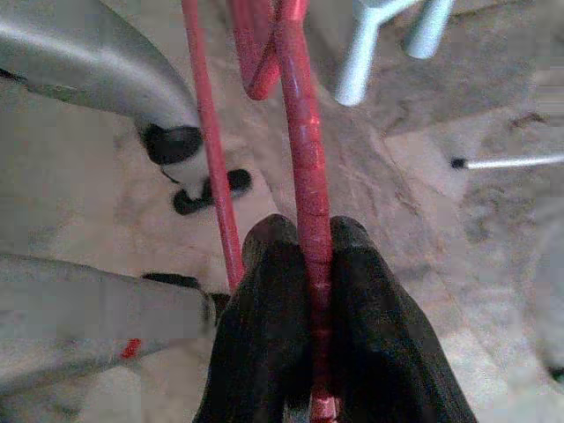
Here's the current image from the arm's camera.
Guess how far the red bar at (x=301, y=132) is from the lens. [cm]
7.1
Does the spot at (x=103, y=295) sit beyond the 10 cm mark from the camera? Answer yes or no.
yes
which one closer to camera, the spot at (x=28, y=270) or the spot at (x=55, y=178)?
spot at (x=28, y=270)
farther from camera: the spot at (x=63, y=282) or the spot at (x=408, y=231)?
spot at (x=408, y=231)
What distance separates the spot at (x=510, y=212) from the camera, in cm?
82.5
